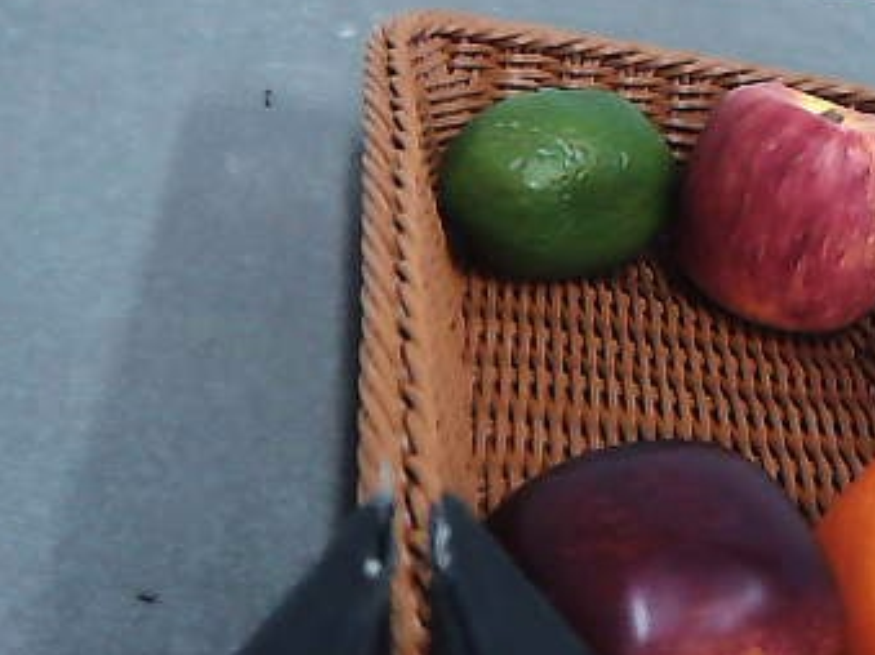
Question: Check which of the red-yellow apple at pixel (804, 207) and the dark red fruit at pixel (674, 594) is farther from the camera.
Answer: red-yellow apple

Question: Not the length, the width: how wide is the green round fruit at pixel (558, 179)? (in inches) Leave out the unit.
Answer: 2.9

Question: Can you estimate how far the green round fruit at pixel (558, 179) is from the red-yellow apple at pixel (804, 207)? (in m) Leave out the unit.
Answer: 0.069

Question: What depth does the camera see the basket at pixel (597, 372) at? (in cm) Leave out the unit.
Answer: 33.5

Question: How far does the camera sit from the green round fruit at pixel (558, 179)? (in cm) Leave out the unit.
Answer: 33.6

